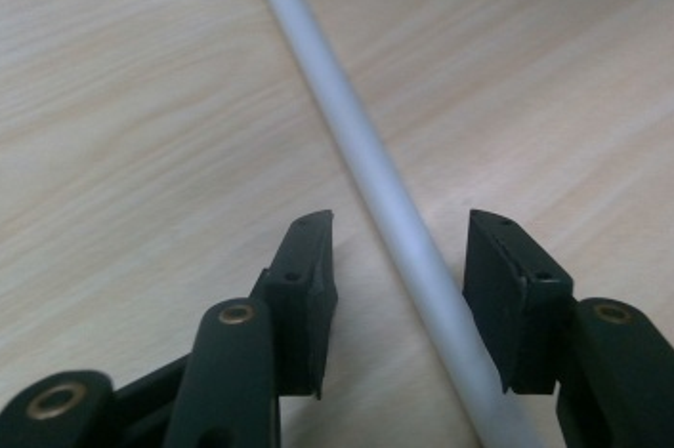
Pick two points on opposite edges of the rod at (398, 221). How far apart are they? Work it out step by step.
Real size ~ 1.3 cm
Edge pixels: (378, 232), (417, 211)
Apparent size = sqrt((417 - 378)**2 + (232 - 211)**2) = 44 px
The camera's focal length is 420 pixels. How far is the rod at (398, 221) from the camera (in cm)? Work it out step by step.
Distance from the camera = focal length * real size / apparent size = 420 * 1.3 / 44 = 12.4 cm
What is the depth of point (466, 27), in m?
0.159
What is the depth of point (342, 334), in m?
0.110
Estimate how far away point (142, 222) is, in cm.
12.3
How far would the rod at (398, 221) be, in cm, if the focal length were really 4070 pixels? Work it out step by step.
Distance from the camera = focal length * real size / apparent size = 4070 * 1.3 / 44 = 120.2 cm
